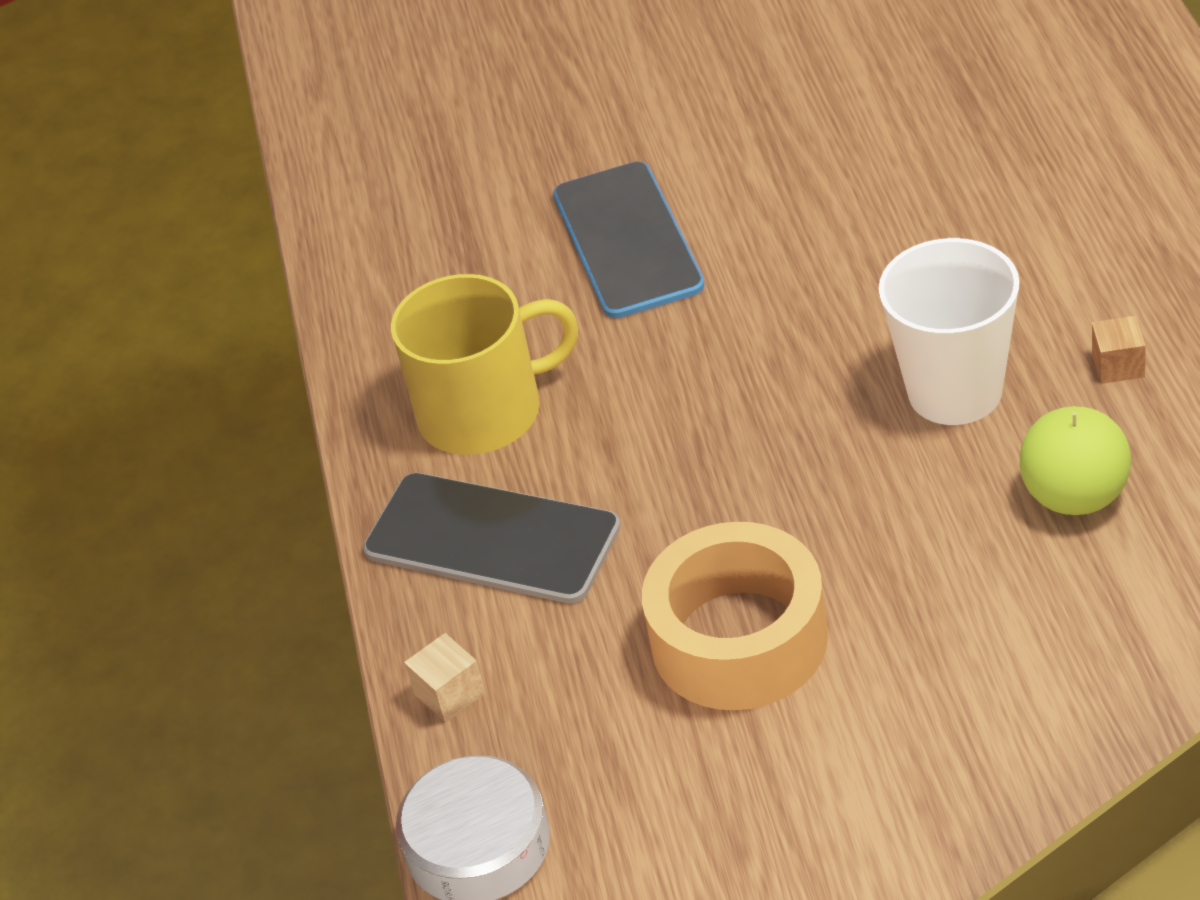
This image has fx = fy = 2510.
Q1. Would you mind estimating how wide the cup at pixel (951, 299) is? Answer in m.
A1. 0.08

Q2. Quick check: width of the block at pixel (1118, 349)? Answer in m.
A2. 0.03

Q3. Teleop here, how wide is the mug at pixel (483, 382) so I can set the jaws? Answer in m.
A3. 0.10

Q4. How far is the cup at pixel (951, 299) located from the mug at pixel (483, 382)? Answer in m.
A4. 0.31

Q5. Which sits in front relative to the camera, the can at pixel (473, 829) or the mug at pixel (483, 382)?
A5. can

